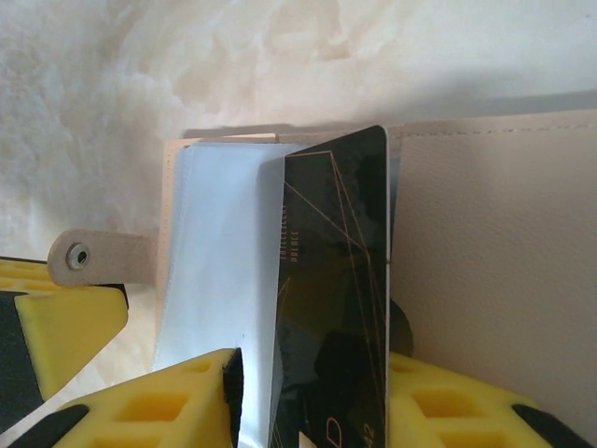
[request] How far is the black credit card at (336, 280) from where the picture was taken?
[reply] 87 millimeters
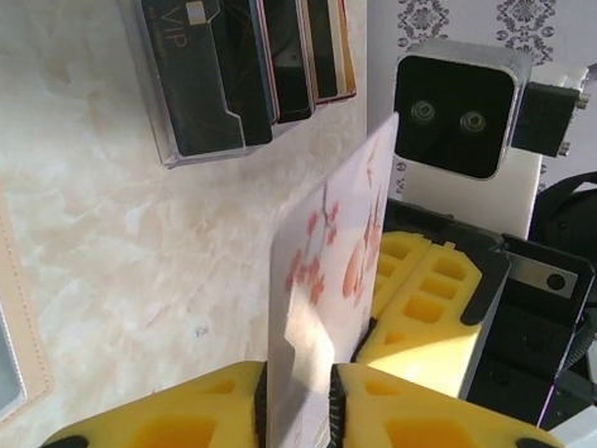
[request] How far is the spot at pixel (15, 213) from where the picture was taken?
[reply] 199 millimeters
